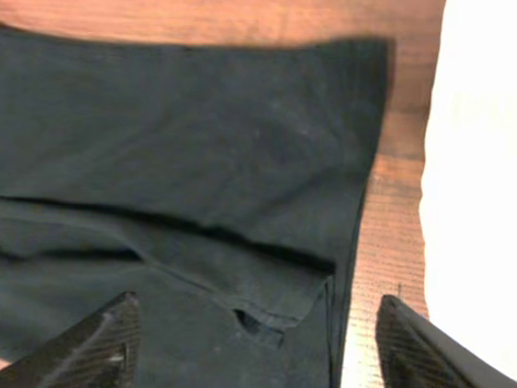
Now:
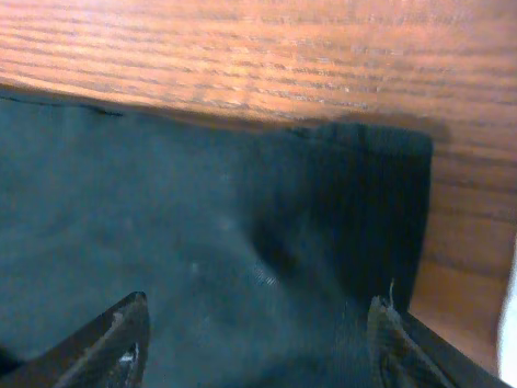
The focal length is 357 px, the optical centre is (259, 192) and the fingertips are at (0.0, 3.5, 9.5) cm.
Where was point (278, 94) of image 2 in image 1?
[300, 30]
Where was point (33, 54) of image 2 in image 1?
[124, 19]
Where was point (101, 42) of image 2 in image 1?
[177, 6]
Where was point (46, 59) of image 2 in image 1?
[134, 22]
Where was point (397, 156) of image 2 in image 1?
[368, 56]
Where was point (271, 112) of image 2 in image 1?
[296, 40]
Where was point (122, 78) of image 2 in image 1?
[194, 29]
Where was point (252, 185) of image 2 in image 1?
[291, 81]
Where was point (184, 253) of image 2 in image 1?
[250, 127]
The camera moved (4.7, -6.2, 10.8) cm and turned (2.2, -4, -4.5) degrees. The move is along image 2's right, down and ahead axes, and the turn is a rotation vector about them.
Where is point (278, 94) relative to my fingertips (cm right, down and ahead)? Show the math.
Same point in image 1: (300, 30)
Lens distortion: small
Corrected for the turn = (300, 30) rotated by (-2.2, 4, 4.5) degrees = (337, 49)
Shift in x = 337 - 278 = 59 px
Pixels from centre = 337 - 259 = 78 px
Depth = (focal length * move right - pixels from centre * move ahead) / shift = (357 * 4.7 - 78 * 10.8) / 59 = (1677.9 - 842.4) / 59 = 835.5 / 59 = 14.2 cm
Right of the camera = (x - centre x) * depth / focal length = (278 - 259) * 14.2 / 357 = 0.8 cm
Down from the camera = (y - centre y) * depth / focal length = (94 - 192) * 14.2 / 357 = -3.9 cm
Offset = (right, down, depth) - fingertips = (0.8, -3.9, 14.2) - (0.0, 3.5, 9.5) = (0.8, -7.4, 4.7) cm
If I closed now, would that point be between the fingertips? no
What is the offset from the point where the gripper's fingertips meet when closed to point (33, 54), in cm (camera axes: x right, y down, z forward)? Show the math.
Same point in image 1: (124, 19)
Lens distortion: small
Corrected for the turn = (124, 19) rotated by (-2.2, 4, 4.5) degrees = (167, 31)
Shift in x = 167 - 33 = 134 px
Pixels from centre = 167 - 259 = -92 px
Depth = (focal length * move right - pixels from centre * move ahead) / shift = (357 * 4.7 - (-92) * 10.8) / 134 = (1677.9 - (-993.6)) / 134 = 2671.5 / 134 = 19.9 cm
Right of the camera ~ -12.8 cm
Down from the camera ~ -7.8 cm
Offset = (right, down, depth) - fingertips = (-12.8, -7.8, 19.9) - (0.0, 3.5, 9.5) = (-12.8, -11.3, 10.4) cm
If I closed now, would that point be between the fingertips? no
